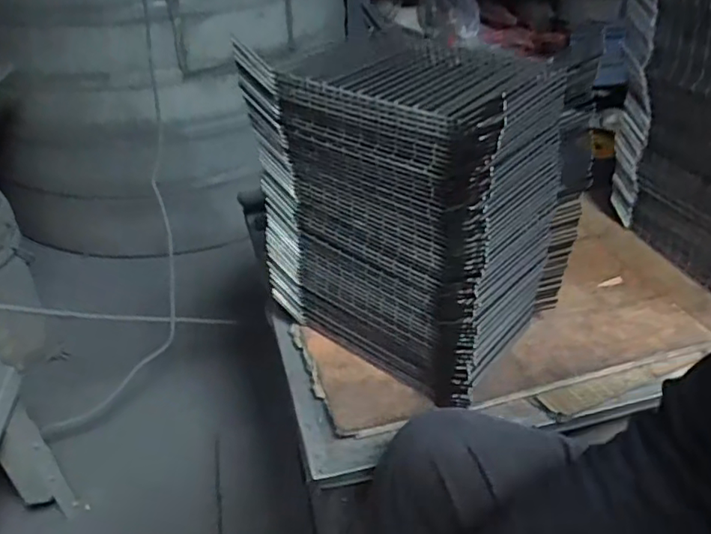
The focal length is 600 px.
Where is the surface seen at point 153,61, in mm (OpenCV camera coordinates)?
(-426, -431, 1262)

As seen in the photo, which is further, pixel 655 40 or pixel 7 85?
pixel 7 85

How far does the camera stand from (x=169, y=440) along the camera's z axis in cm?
114.9

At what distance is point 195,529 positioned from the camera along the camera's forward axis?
1.034 m

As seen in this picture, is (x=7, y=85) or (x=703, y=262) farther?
(x=7, y=85)

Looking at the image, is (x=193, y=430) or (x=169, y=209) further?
(x=169, y=209)

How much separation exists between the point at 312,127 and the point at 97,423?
0.900 m

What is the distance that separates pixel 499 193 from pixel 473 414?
0.209m

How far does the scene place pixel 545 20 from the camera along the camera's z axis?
253.9cm

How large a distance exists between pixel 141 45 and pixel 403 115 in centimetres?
89.1

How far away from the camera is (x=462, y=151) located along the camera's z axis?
509 millimetres

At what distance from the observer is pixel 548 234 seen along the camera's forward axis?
0.688 m

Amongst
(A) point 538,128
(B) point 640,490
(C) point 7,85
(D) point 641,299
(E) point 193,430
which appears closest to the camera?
(B) point 640,490

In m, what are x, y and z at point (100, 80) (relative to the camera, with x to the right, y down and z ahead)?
(-0.579, -0.422, 1.358)

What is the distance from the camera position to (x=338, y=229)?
25.59 inches

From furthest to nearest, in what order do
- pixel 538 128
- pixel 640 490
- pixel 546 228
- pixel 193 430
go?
pixel 193 430 > pixel 546 228 > pixel 538 128 > pixel 640 490

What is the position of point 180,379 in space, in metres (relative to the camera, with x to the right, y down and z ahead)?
(-0.357, 0.231, 1.226)

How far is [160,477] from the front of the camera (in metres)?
1.105

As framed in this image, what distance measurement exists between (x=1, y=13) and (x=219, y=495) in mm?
1082

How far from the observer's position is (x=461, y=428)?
0.540 metres

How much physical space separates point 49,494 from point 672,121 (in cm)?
115.4

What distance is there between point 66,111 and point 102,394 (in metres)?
0.688

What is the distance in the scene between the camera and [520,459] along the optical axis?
51.6cm
